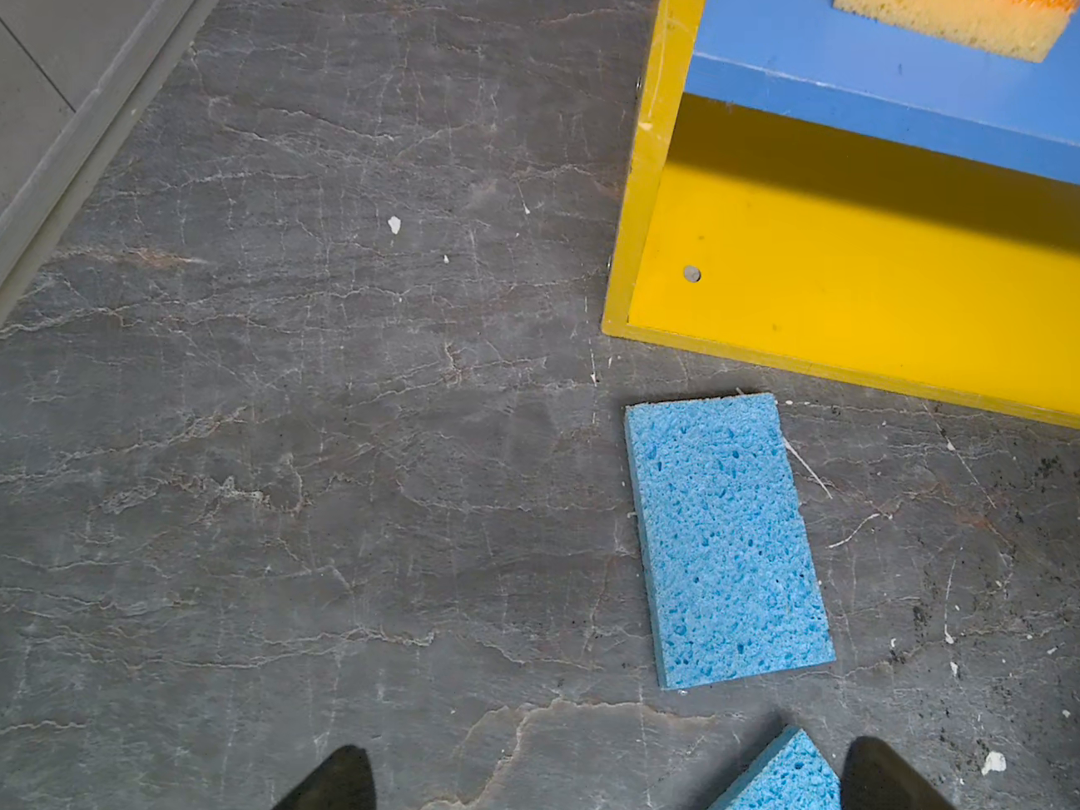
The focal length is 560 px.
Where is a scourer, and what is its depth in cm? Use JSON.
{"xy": [730, 578], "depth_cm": 24.5}
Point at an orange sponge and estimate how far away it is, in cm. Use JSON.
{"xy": [1008, 29], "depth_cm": 16.9}
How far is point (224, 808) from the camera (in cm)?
20.9
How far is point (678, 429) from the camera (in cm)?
26.5
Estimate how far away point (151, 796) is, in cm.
20.8
